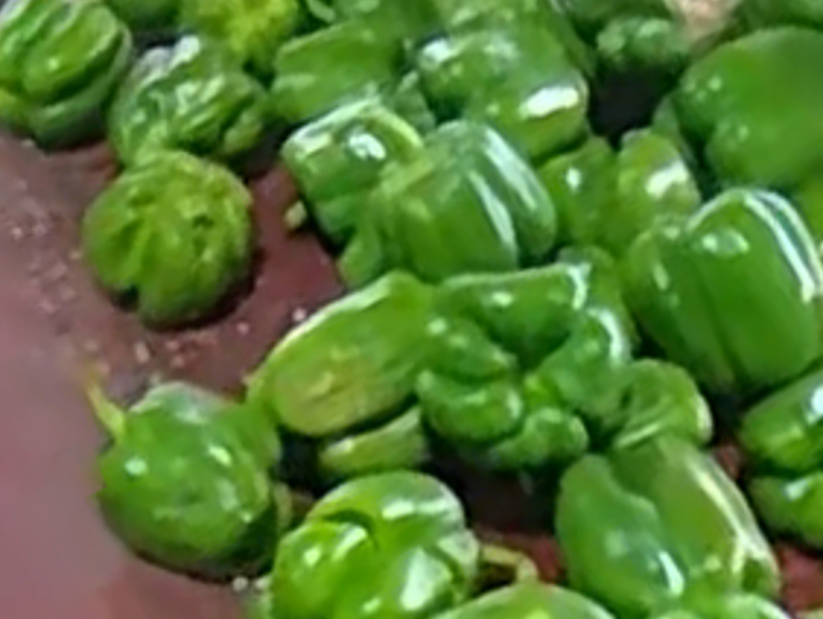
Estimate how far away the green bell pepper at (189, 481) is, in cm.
77.0
